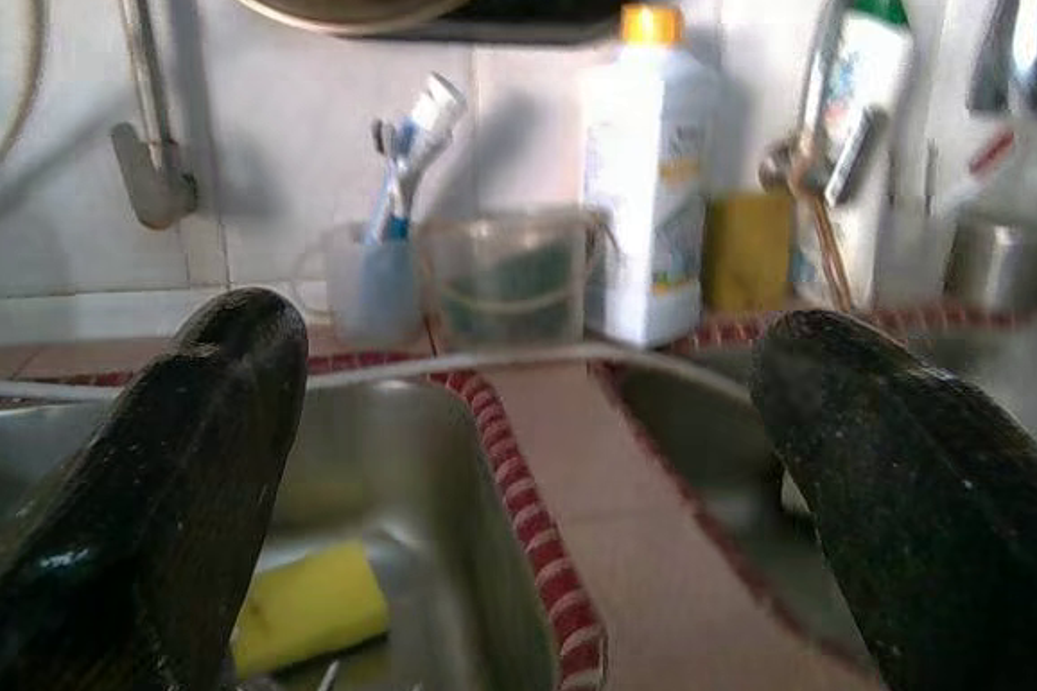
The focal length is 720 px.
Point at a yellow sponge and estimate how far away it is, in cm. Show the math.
Pixel: (311, 605)
Edge pixels: (285, 564), (320, 655)
Size in the image = sqrt((320 - 285)^2 + (655 - 564)^2) = 97 px
Real size: about 6.6 cm
Distance = focal length * real size / size in the image = 720 * 6.6 / 97 = 49.0 cm
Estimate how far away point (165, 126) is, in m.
0.479
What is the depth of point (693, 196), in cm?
49.4
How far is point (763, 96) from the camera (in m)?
0.572
